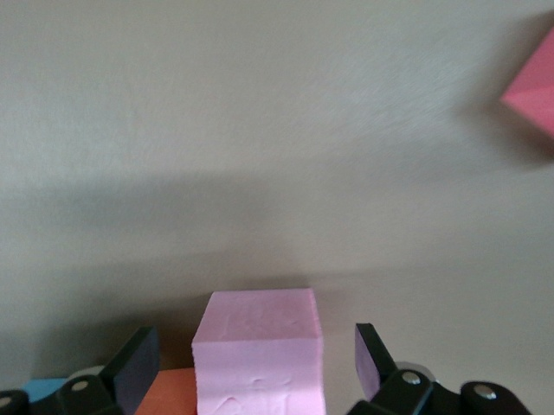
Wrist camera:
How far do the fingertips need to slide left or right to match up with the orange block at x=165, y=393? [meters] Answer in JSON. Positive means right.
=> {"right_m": -0.055}
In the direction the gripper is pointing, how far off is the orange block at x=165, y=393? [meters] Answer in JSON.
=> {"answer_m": 0.023}
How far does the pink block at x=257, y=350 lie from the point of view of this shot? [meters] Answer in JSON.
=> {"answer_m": 0.146}
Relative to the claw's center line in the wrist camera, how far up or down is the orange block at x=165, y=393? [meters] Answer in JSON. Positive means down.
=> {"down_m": 0.051}
